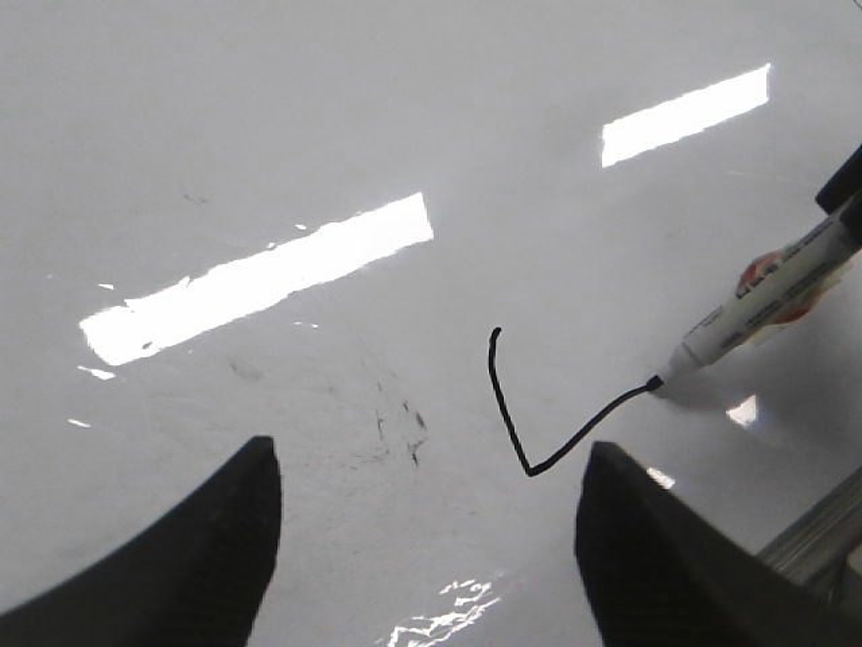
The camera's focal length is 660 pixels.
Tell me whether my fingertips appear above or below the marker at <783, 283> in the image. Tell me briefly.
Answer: In the image, the fingertips are below the marker at <783, 283>.
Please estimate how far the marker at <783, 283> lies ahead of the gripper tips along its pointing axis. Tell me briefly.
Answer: 132 mm ahead.
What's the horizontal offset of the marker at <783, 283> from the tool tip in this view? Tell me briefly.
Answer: Best guess: 131 mm to the right.
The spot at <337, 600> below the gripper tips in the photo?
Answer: Yes.
